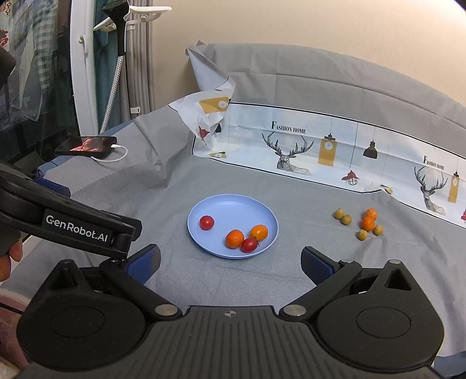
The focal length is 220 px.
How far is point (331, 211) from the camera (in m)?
0.538
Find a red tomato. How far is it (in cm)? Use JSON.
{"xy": [250, 244], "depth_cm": 41.0}
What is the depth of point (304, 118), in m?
0.701
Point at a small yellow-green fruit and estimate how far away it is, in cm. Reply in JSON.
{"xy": [347, 219], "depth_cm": 49.1}
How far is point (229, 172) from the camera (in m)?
0.678
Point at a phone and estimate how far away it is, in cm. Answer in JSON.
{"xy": [98, 147], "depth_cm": 40.1}
